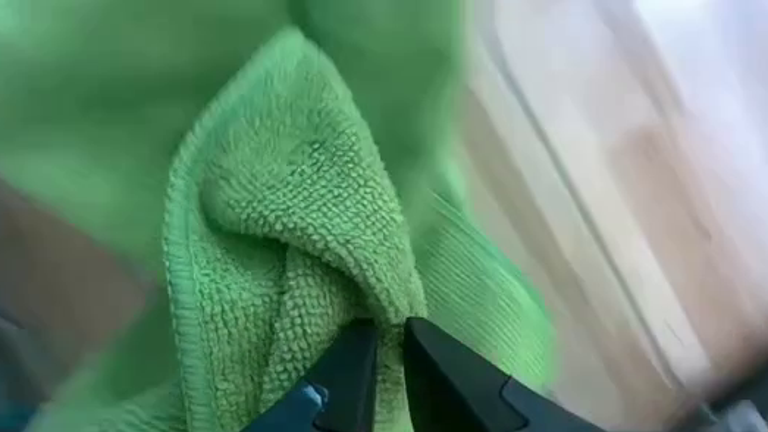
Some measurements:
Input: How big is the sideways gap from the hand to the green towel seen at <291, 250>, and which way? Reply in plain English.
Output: Seen from the wrist camera, the green towel seen at <291, 250> is offset from the fingertips by 1.0 inches left.
